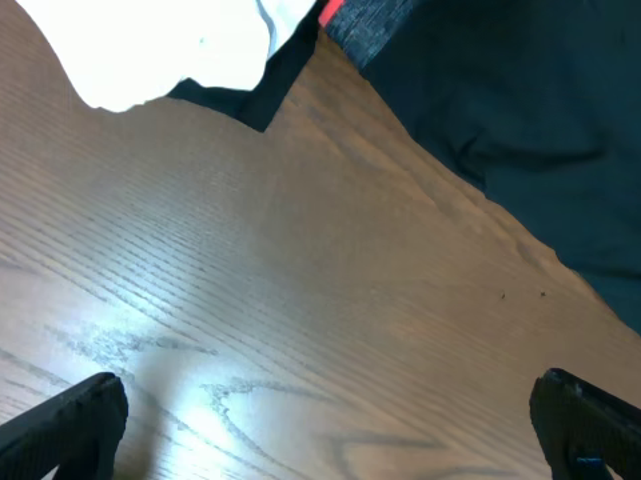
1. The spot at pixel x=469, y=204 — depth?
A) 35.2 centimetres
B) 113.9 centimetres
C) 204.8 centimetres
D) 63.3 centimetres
A) 35.2 centimetres
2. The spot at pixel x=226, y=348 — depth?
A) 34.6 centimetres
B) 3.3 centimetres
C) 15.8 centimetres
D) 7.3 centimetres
A) 34.6 centimetres
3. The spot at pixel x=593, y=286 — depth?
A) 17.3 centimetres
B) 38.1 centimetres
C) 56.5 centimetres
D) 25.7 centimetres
B) 38.1 centimetres
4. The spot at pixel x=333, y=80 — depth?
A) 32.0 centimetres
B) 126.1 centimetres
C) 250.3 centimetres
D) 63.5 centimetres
A) 32.0 centimetres
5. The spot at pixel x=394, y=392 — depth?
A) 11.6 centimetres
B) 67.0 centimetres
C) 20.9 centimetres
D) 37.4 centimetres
D) 37.4 centimetres
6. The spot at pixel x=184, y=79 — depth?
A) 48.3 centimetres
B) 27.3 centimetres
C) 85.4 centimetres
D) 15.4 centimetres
B) 27.3 centimetres
